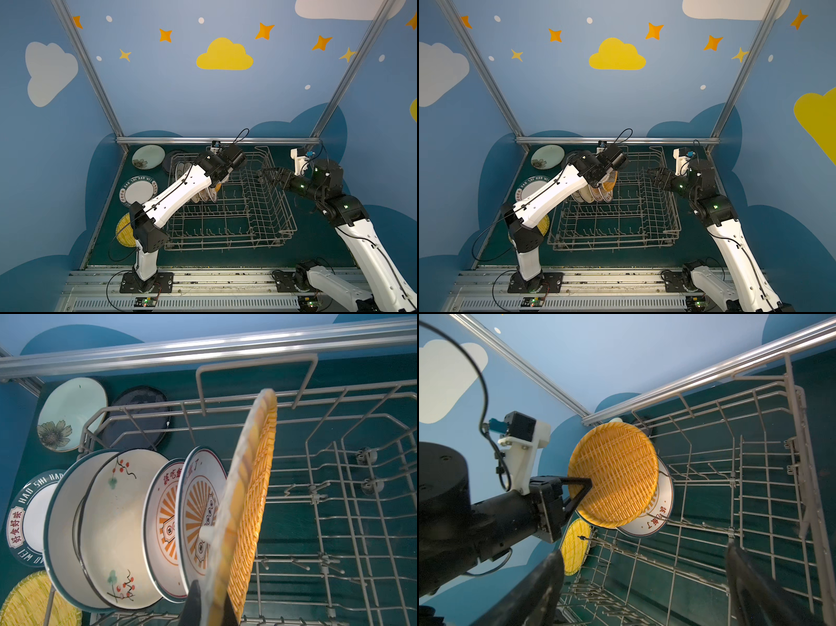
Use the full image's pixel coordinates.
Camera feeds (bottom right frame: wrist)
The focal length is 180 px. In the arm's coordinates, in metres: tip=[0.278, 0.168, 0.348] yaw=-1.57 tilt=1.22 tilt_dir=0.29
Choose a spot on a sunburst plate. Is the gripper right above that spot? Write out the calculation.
Sunburst plate: at (658, 520)
Where the gripper would land: (755, 584)
Error right in the image: about -0.147 m
Error up in the image: about 0.120 m
Image right, in the arm's axes = (cos(yaw), sin(yaw)) = (cos(-1.57), sin(-1.57)) = (0.001, -1.000)
Image up, in the arm's axes = (-sin(yaw), cos(yaw)) = (1.000, 0.001)
Move = error right * image right + error up * image up = -0.147 * (0.001, -1.000) + 0.120 * (1.000, 0.001) = (0.120, 0.147) m
Target = tip + move = (0.278, 0.168) + (0.120, 0.147) = (0.398, 0.315) m
Distance to move = sqrt(0.120^2 + 0.147^2) = 0.190 m
Lined up (within 0.02 m)? 0.190 >= 0.02, so no
